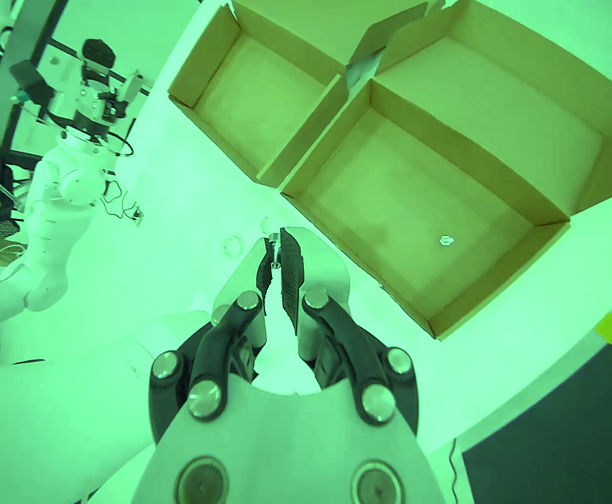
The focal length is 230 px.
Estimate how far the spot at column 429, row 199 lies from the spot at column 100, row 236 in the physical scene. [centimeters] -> 218.3
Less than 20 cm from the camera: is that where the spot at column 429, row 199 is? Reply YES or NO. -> NO
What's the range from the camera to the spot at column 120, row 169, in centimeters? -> 61.4
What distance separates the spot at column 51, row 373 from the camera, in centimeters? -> 33.4
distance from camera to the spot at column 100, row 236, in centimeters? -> 172.0
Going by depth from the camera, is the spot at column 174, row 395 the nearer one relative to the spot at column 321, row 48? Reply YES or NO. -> YES
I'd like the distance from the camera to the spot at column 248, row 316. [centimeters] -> 8.2
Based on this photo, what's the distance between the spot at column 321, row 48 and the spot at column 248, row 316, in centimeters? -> 43.8
